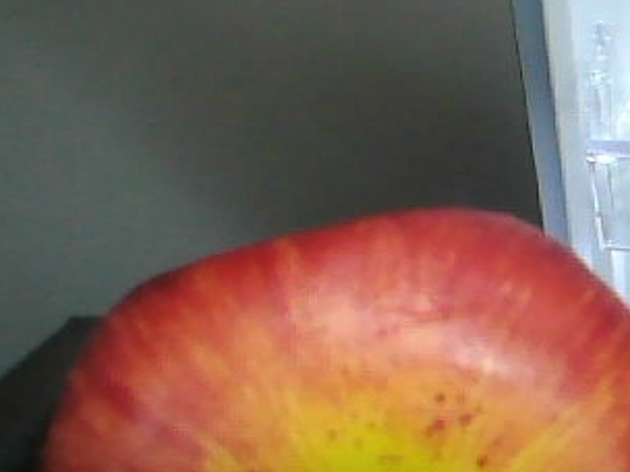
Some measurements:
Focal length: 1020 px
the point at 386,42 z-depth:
1700 mm
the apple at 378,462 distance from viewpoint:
86 mm
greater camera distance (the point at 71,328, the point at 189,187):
The point at 189,187
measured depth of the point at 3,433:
91 mm
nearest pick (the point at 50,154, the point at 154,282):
The point at 154,282
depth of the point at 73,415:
91 mm
